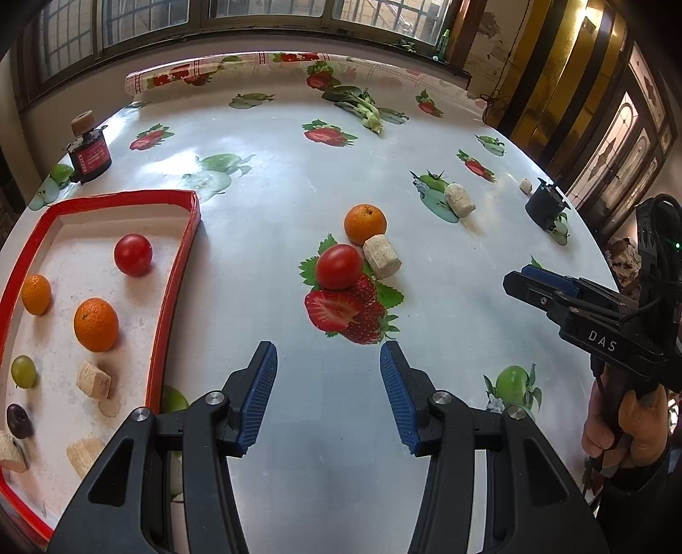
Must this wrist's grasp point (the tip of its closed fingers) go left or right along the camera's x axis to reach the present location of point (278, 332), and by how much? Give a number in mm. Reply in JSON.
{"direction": "left", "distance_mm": 32}

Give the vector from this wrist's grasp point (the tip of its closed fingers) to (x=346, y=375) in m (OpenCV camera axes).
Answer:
(0.012, 0.026, 0.029)

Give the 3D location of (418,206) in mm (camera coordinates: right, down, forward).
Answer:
(100, -80, 268)

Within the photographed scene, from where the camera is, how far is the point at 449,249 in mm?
241

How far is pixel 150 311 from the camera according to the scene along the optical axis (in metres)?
0.16

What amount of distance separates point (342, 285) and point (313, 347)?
47 millimetres

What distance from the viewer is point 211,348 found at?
6.04 inches

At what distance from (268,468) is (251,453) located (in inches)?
0.53

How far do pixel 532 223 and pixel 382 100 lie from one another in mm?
394

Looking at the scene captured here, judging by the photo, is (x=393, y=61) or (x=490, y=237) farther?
(x=393, y=61)

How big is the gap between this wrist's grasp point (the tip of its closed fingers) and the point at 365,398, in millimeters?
52

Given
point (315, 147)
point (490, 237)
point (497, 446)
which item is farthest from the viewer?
point (315, 147)

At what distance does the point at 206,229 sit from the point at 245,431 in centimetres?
18.2

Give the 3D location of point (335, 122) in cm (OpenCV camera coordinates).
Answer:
(1.2, -24.8, 36.2)

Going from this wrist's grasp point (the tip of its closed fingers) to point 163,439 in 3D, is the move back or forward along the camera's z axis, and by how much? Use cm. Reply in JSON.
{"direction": "back", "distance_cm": 7.1}

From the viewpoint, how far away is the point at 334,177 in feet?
0.89

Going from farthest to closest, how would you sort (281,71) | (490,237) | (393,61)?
(393,61) > (281,71) > (490,237)

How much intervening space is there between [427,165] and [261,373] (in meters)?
0.35

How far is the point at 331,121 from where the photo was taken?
36.4cm

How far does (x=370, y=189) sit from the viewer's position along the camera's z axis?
269 millimetres

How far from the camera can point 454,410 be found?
69mm

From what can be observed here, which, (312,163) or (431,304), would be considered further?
(312,163)

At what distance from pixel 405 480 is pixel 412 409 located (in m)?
0.10

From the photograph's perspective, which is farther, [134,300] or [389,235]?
[389,235]

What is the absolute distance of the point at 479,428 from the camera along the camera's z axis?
63mm

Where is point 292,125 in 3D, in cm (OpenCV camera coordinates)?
(-5.1, -22.4, 33.5)

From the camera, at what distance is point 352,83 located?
464 millimetres
